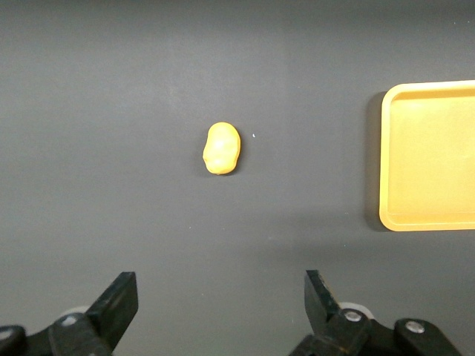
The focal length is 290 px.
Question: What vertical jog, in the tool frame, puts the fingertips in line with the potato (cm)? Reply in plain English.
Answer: Seen from the wrist camera, the potato sits off the gripper axis vertically, at 8.9cm up.

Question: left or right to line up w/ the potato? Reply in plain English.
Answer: With respect to the fingers, the potato is located on the left.

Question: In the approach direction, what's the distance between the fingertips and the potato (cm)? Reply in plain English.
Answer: Along the gripper's pointing direction, the potato lies ahead of the fingertips by 35.1cm.

